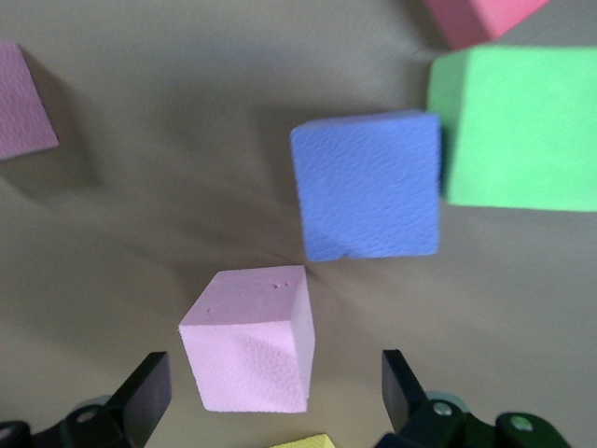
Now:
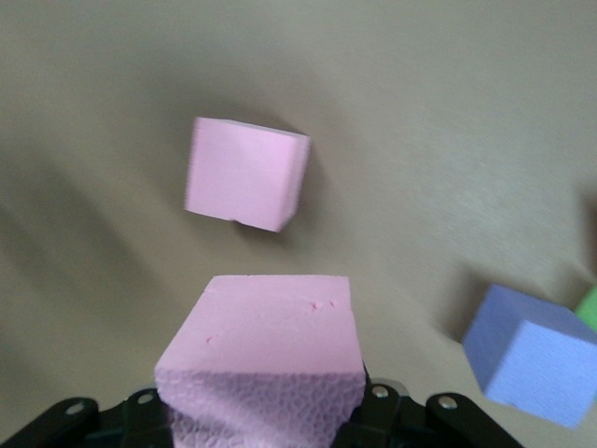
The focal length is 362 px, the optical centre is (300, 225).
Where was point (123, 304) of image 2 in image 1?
out of view
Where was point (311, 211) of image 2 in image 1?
[72, 134]
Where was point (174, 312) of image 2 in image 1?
[24, 314]
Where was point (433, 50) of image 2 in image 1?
out of view
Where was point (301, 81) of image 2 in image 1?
out of view
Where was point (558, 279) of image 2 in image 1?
[384, 75]
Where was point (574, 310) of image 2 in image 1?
[425, 107]
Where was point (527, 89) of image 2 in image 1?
out of view
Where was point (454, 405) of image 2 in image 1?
on the gripper
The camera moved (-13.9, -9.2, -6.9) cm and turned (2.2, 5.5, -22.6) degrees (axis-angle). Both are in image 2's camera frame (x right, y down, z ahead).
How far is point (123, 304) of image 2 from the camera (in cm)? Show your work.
Same point in image 1: out of view, so can't triangulate
Depth ≈ 33.0 cm
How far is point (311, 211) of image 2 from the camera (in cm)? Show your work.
Same point in image 1: (72, 134)
Lens distortion: small
Corrected for the turn = (72, 134) rotated by (-2.2, -5.5, 22.6) degrees = (79, 52)
Disparity in x = 79 - 311 = -232 px
Pixels from centre = 79 - 300 = -221 px
Depth = (focal length · move right - pixels from centre · move ahead) / disparity = (362 · (-13.9) - (-221) · (-6.9)) / (-232) = (-5031.8 - 1524.9) / (-232) = -6556.7 / (-232) = 28.3 cm
